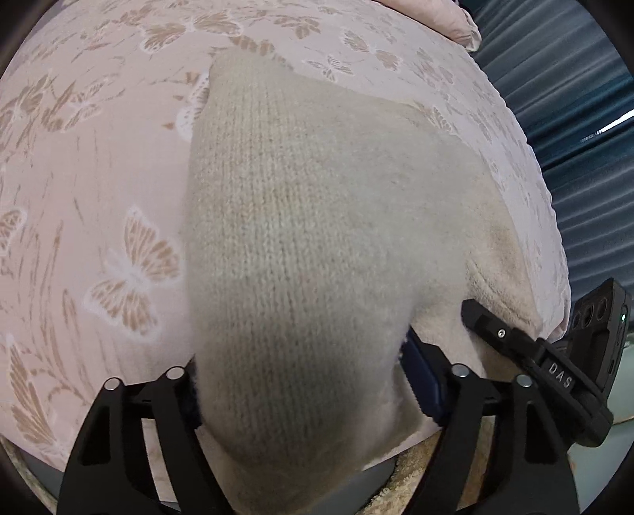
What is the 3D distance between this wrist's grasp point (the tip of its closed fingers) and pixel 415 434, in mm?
157

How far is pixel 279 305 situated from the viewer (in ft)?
0.275

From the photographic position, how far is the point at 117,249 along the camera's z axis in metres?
0.114

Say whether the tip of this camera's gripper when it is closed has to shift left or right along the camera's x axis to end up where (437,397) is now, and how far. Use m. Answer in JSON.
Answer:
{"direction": "right", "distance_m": 0.043}

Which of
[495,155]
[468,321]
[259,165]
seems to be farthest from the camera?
[495,155]

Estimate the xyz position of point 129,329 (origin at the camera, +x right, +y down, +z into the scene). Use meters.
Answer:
(-0.108, 0.041, 0.107)

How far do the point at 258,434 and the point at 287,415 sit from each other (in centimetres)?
1.4

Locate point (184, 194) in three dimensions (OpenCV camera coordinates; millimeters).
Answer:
(-86, -42, 140)

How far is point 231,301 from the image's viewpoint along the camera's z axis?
0.084 meters

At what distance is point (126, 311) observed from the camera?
0.109 meters

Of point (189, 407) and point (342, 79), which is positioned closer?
point (189, 407)

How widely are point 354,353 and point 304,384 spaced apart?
0.073 ft

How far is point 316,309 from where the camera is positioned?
8.6 centimetres

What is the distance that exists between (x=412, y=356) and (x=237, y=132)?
13.0 centimetres

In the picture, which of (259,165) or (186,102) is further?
(186,102)

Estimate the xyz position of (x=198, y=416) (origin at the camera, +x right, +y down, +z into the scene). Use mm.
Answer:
(-44, 60, 70)

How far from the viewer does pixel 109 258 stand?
0.363ft

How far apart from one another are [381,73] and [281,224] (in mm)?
334

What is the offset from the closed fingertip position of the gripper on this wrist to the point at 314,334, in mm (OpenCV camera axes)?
(0, -7, -46)

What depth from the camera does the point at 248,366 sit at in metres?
0.078

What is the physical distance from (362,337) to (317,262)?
1.35 inches

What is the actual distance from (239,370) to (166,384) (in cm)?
2.9

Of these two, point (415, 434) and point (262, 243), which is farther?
point (415, 434)

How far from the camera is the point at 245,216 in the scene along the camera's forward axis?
0.091 m

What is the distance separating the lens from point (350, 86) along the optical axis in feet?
0.762

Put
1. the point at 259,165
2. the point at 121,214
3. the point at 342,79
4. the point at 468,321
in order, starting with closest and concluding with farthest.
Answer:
1. the point at 259,165
2. the point at 121,214
3. the point at 468,321
4. the point at 342,79

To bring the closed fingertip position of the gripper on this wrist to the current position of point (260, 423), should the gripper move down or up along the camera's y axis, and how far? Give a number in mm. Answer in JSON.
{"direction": "down", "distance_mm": 26}
